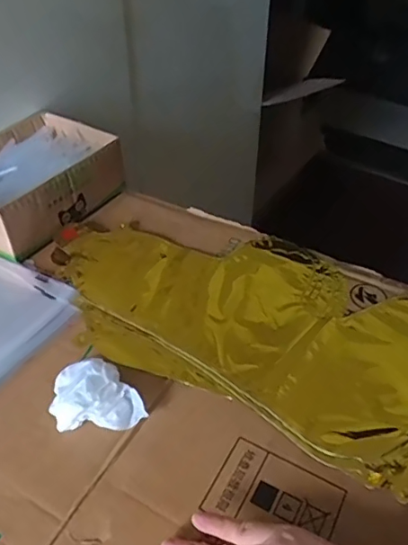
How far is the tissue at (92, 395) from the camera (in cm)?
42.3
